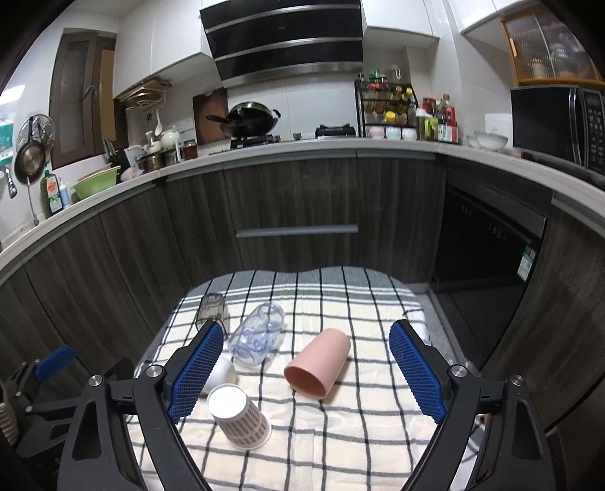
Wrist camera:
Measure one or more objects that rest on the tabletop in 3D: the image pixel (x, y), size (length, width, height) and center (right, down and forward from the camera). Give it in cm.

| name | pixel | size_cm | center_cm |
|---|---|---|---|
| patterned paper cup | [242, 423] | [6.3, 5.8, 9.4] | [-8.4, 22.8, 23.1] |
| pink cup | [313, 373] | [9.7, 7.7, 7.2] | [2.6, 18.1, 33.1] |

